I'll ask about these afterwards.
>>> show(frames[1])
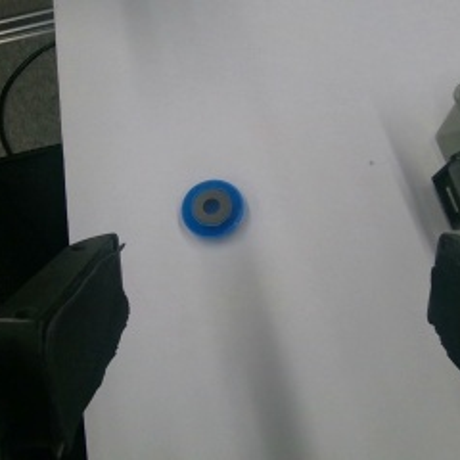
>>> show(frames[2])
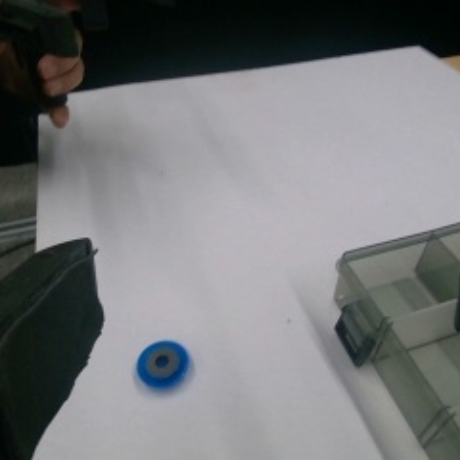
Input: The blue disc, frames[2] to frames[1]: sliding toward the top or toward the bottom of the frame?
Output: toward the top
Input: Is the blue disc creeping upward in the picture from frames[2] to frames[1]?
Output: yes
